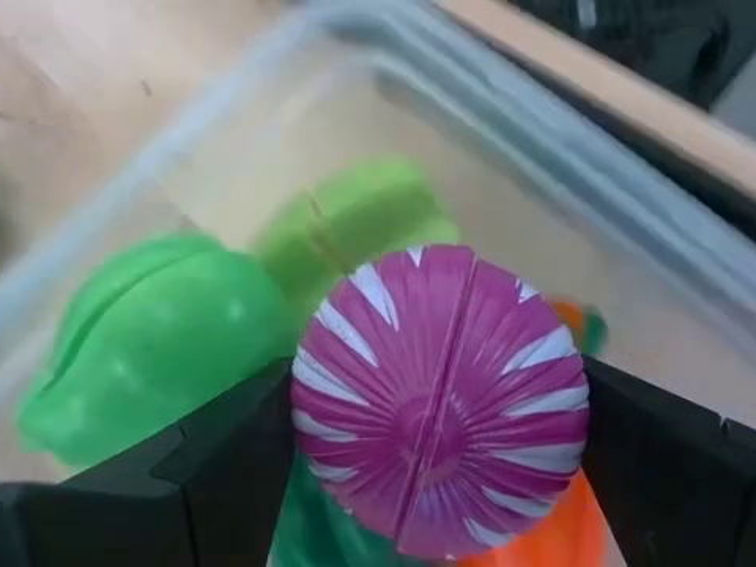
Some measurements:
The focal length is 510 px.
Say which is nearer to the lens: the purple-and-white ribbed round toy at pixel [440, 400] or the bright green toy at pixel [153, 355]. purple-and-white ribbed round toy
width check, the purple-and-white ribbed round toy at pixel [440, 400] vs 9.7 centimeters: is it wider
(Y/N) N
